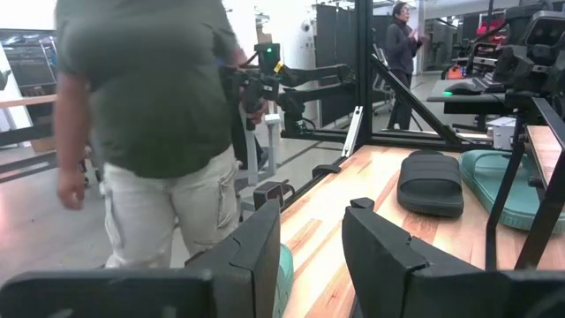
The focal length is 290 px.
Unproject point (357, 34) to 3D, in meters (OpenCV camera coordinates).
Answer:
(0.182, -0.314, 0.699)

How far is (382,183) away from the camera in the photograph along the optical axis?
0.563 m

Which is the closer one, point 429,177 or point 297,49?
point 429,177

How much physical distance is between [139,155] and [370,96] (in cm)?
56.9

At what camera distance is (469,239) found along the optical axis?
14.78 inches

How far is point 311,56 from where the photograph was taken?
4462 mm

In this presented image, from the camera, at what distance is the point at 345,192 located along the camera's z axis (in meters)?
0.541

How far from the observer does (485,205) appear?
437 mm

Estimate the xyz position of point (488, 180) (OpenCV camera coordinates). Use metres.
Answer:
(0.341, 0.030, 0.473)

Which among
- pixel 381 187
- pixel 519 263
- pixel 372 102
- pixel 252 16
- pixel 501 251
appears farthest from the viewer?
pixel 252 16

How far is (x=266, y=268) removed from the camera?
74 millimetres

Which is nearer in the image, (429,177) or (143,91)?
(429,177)

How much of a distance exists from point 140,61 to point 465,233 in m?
0.624

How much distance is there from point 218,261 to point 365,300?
1.84 inches

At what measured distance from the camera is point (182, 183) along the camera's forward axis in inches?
25.43

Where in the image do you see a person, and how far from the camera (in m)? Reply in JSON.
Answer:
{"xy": [145, 115], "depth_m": 0.575}

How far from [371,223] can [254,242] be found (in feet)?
0.113

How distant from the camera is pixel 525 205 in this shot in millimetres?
384
